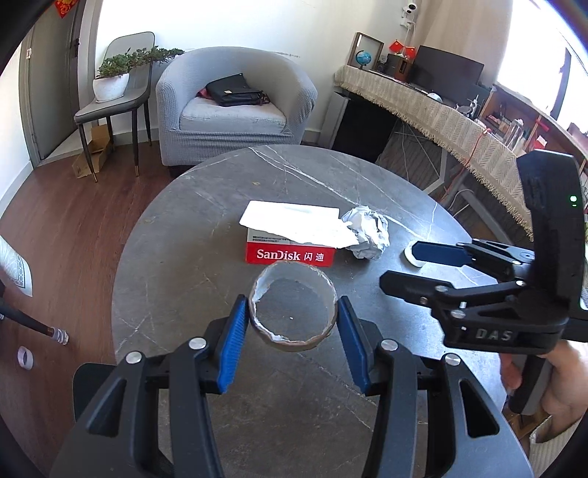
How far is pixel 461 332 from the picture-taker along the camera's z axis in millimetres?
79

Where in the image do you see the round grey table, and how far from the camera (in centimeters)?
(176, 265), 16.2 centimeters

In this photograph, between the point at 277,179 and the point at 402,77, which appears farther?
the point at 402,77

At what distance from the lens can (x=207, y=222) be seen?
0.652 ft

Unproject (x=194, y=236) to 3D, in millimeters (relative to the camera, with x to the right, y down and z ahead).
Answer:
(-85, -6, 184)

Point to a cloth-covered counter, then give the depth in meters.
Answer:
(441, 110), 0.678 meters

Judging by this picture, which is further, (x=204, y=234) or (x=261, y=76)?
(x=261, y=76)

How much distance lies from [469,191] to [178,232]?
1.216 m

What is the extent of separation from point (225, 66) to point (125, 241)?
42.85 inches

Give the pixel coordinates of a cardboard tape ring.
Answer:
(294, 339)

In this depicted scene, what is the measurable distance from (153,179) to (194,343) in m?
1.208

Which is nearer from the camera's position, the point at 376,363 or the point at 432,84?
the point at 376,363

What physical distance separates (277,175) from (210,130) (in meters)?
0.760

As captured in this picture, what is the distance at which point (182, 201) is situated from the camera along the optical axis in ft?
0.686

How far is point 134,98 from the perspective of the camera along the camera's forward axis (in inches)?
28.11

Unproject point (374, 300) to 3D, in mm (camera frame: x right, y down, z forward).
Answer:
(71, 49, 183)

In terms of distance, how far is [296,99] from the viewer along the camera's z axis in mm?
837

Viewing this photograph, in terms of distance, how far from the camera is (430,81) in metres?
0.994

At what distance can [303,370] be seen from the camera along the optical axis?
0.435ft

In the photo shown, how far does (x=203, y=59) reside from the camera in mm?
852
